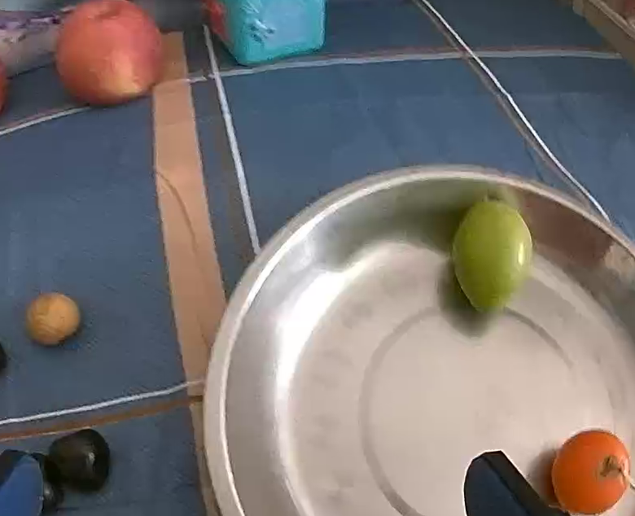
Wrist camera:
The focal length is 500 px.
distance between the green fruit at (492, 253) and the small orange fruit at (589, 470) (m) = 0.10
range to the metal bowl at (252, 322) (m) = 0.20
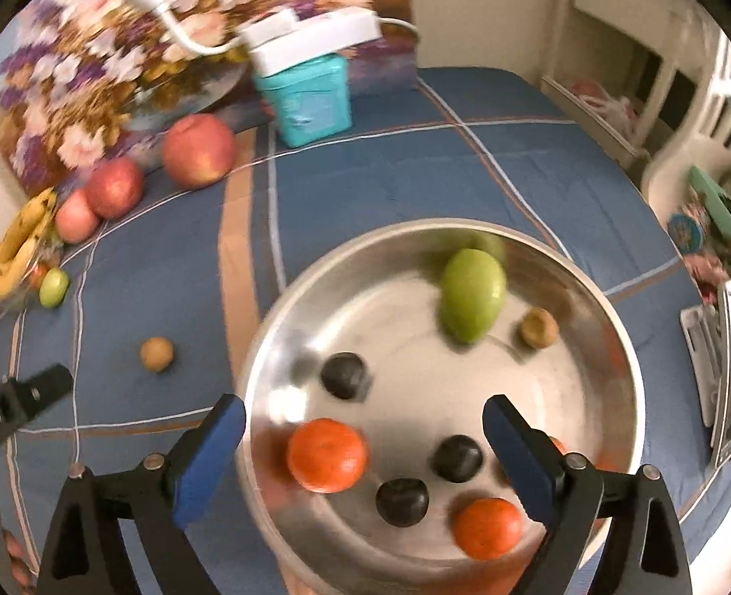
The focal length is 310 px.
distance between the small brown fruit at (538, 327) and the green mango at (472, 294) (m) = 0.05
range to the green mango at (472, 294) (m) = 0.16
